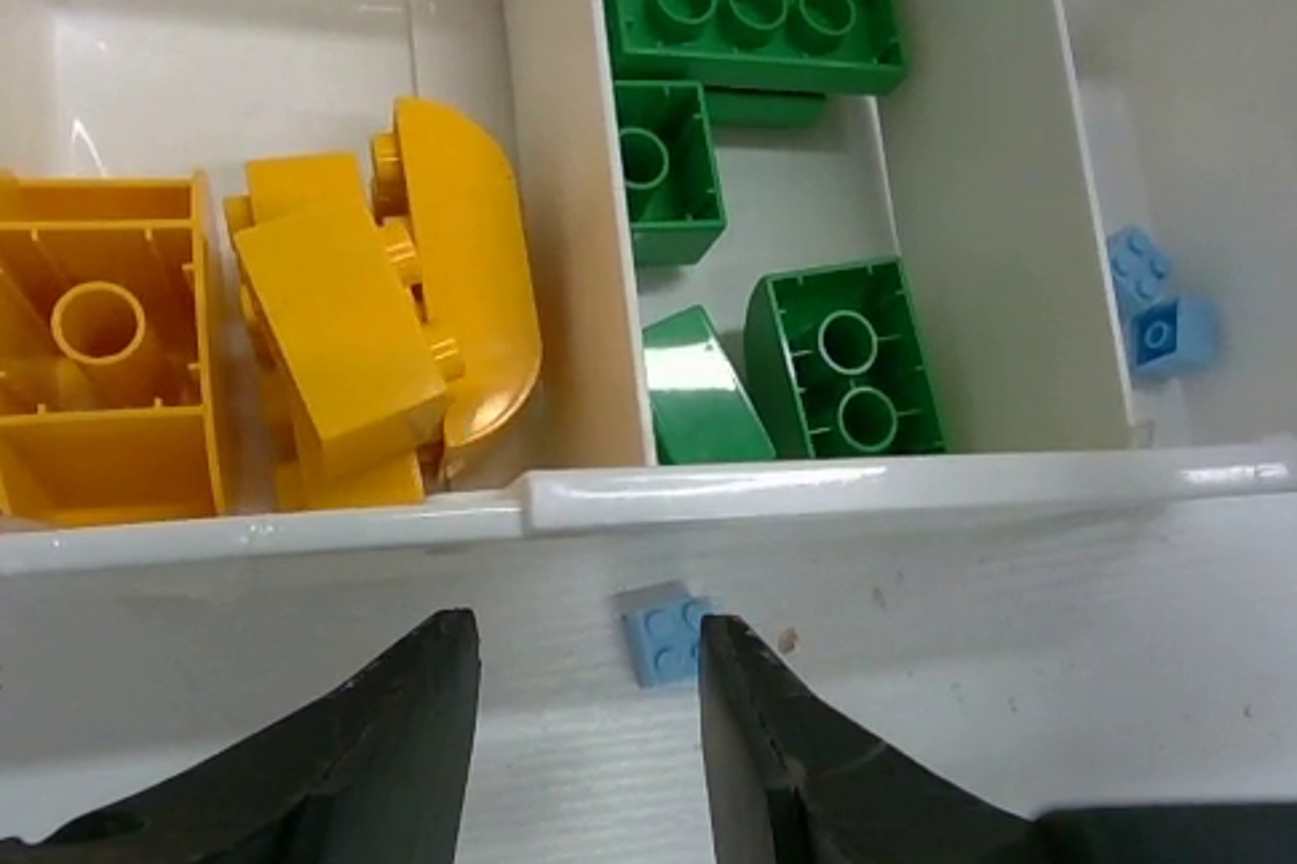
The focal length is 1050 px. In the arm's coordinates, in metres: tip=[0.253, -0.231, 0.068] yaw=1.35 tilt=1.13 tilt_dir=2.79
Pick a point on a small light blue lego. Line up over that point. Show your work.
Small light blue lego: at (664, 616)
Spot straight below the gripper: (528, 672)
Error right in the picture ≈ 0.025 m
Error up in the picture ≈ 0.011 m
Picture right, in the arm's axes = (cos(yaw), sin(yaw)) = (cos(1.35), sin(1.35)) = (0.219, 0.976)
Picture up, in the arm's axes = (-sin(yaw), cos(yaw)) = (-0.976, 0.219)
Move = error right * picture right + error up * picture up = 0.025 * (0.219, 0.976) + 0.011 * (-0.976, 0.219) = (-0.005, 0.027) m
Goal = tip + move = (0.253, -0.231) + (-0.005, 0.027) = (0.248, -0.204) m
Length of the move = sqrt((-0.005)^2 + 0.027^2) = 0.027 m
Lined up before the move (within 0.02 m)? 0.027 >= 0.02, so no
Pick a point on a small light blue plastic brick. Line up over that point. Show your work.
Small light blue plastic brick: at (1175, 335)
Spot straight below the gripper: (528, 672)
Error right in the picture ≈ 0.148 m
Error up in the picture ≈ 0.079 m
Picture right, in the arm's axes = (cos(yaw), sin(yaw)) = (cos(1.35), sin(1.35)) = (0.219, 0.976)
Picture up, in the arm's axes = (-sin(yaw), cos(yaw)) = (-0.976, 0.219)
Move = error right * picture right + error up * picture up = 0.148 * (0.219, 0.976) + 0.079 * (-0.976, 0.219) = (-0.045, 0.162) m
Goal = tip + move = (0.253, -0.231) + (-0.045, 0.162) = (0.208, -0.069) m
Length of the move = sqrt((-0.045)^2 + 0.162^2) = 0.168 m
Lined up before the move (within 0.02 m)? 0.168 >= 0.02, so no
